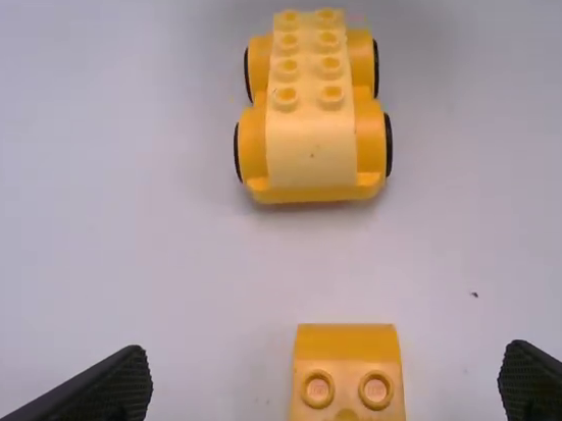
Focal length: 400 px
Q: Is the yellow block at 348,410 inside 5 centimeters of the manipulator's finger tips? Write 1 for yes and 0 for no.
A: 1
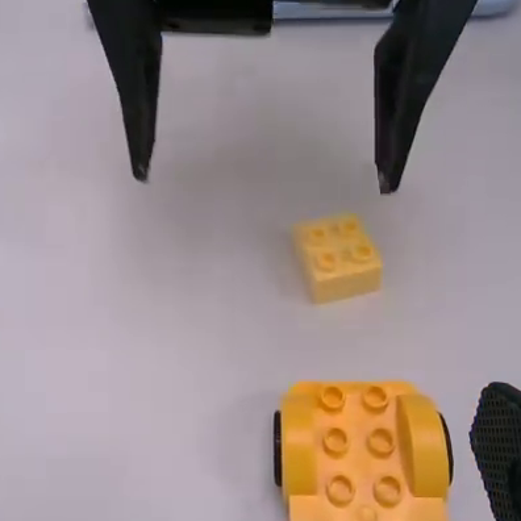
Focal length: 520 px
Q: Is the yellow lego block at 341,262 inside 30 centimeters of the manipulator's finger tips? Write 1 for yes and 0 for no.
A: 1
